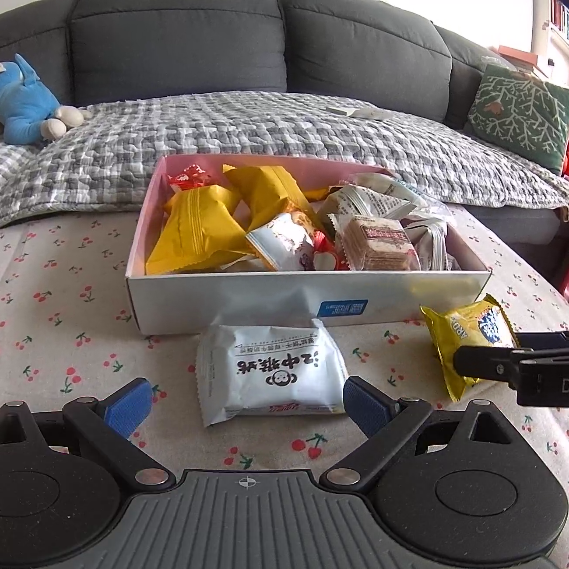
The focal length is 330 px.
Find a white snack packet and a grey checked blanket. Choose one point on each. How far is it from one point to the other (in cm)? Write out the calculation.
White snack packet: pixel (269, 372), depth ≈ 15.7 cm
Grey checked blanket: pixel (247, 126), depth ≈ 37.2 cm
Difference in the image plane ≈ 25.7 cm
Depth difference = 37.2 - 15.7 = 21.5 cm
Distance = √(difference in the image plane² + depth difference²) = √(25.7² + 21.5²) = 33.5 cm
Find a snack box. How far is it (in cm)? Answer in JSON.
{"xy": [230, 302], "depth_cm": 18.5}
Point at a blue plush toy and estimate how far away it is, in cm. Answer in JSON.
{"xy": [24, 110], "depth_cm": 44.1}
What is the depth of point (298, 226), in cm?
22.2
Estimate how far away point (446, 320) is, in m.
0.180
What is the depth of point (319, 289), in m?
0.185
